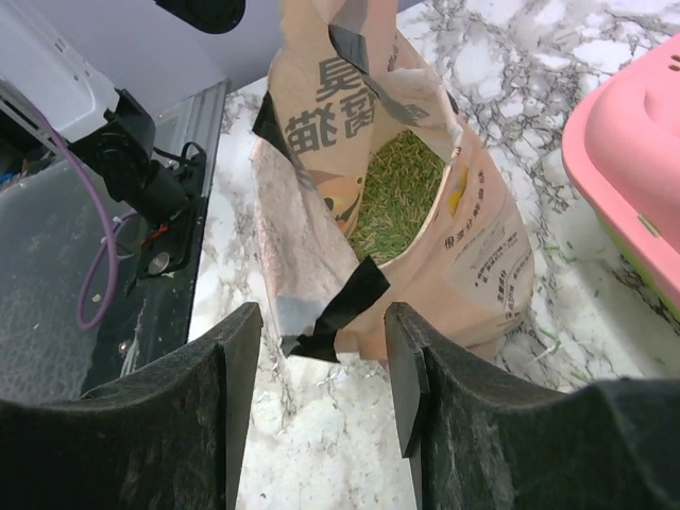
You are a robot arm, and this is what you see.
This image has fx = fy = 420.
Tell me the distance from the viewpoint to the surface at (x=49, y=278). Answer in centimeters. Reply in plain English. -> Roughly 57.8 cm from the viewpoint.
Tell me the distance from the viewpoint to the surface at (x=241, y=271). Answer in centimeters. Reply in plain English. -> Roughly 42.9 cm from the viewpoint.
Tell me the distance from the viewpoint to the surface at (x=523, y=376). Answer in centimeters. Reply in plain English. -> Roughly 26.7 cm from the viewpoint.
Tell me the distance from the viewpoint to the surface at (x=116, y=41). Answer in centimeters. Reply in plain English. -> Roughly 64.0 cm from the viewpoint.
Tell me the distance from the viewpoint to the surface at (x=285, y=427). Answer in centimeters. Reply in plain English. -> Roughly 31.4 cm from the viewpoint.
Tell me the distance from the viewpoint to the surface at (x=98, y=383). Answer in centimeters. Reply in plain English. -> Roughly 41.9 cm from the viewpoint.
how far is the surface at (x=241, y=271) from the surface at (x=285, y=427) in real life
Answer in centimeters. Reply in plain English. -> Just about 17.3 cm.
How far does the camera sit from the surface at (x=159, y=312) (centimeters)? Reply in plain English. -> Looks like 44.4 cm.
